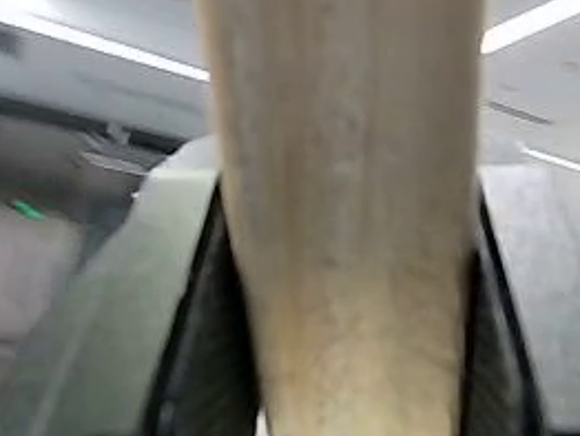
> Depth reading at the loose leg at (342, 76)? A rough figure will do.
6 cm
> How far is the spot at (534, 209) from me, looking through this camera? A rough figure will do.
7 cm
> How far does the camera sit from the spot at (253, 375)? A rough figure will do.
8 cm
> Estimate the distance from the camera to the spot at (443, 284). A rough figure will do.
7 cm
